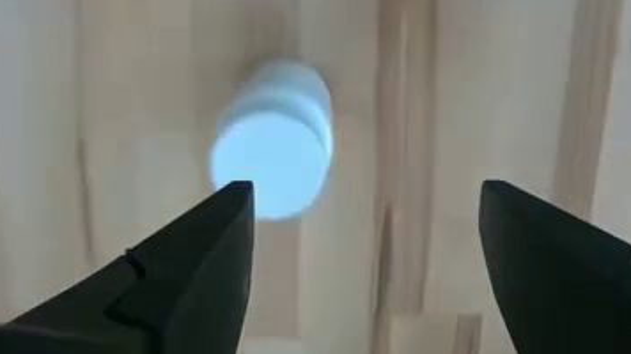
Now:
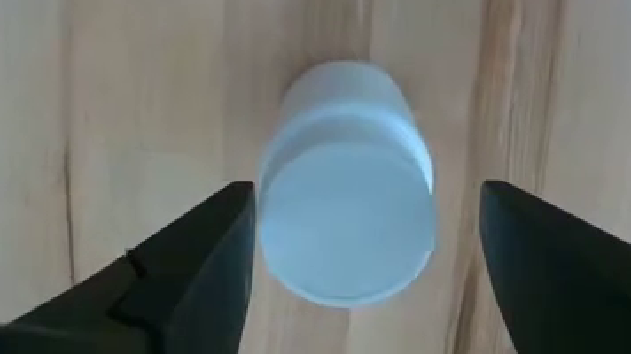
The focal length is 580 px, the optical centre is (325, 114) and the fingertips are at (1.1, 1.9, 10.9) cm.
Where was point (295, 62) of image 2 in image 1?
[243, 62]
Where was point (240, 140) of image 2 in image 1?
[207, 125]
